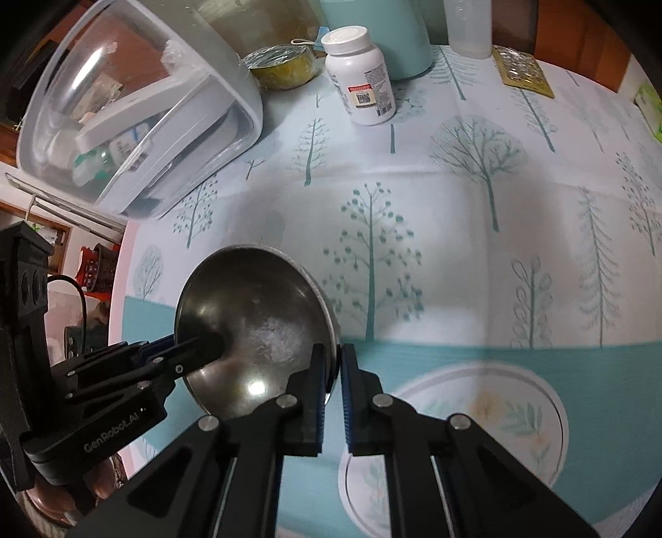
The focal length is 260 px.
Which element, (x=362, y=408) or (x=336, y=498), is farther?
(x=336, y=498)

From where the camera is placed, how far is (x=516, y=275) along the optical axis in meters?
0.151

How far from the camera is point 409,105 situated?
0.664ft

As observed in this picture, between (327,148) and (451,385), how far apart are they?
23.4cm

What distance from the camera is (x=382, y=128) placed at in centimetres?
20.8

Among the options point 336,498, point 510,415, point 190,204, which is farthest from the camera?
point 190,204

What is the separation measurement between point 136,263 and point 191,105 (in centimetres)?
27.3

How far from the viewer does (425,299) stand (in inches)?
6.81

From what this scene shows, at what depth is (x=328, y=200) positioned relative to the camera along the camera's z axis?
0.213 m

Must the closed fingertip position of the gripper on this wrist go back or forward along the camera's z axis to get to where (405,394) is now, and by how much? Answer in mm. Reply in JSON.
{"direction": "forward", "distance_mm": 37}

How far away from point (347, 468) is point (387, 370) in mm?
92

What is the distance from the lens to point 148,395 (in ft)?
0.266

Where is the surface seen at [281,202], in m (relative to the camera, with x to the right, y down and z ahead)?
(-0.048, -0.079, 0.230)

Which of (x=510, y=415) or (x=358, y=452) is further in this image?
(x=510, y=415)

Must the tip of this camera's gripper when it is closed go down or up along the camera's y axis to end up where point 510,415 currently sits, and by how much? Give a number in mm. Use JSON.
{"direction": "down", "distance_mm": 60}

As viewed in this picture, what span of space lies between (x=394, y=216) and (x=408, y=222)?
1.2 centimetres

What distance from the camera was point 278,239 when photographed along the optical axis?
0.223m

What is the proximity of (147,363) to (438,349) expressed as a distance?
7.37 inches

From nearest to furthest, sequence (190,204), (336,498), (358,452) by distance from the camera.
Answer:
(358,452) < (336,498) < (190,204)

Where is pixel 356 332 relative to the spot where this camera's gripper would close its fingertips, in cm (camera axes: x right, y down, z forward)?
(1.7, -0.1, 5.7)

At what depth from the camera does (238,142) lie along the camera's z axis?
0.814ft

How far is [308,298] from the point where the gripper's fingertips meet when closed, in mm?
33

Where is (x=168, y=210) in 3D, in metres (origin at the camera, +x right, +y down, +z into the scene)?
(-0.237, -0.108, 0.299)

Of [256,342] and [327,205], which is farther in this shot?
[327,205]

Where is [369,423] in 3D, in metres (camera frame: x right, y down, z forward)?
(0.012, 0.043, 0.071)

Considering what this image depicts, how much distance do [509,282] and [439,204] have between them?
0.081 metres

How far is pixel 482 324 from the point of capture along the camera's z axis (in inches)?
6.13
